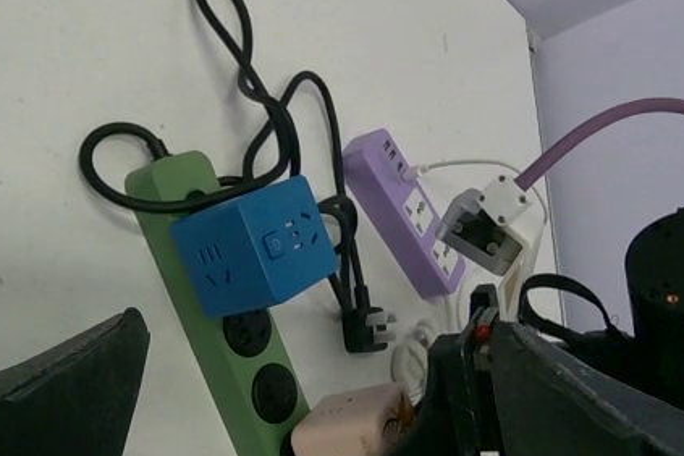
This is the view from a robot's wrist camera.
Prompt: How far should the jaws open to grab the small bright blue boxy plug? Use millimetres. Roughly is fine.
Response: About 79 mm.

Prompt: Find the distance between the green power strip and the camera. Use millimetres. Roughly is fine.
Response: About 372 mm.

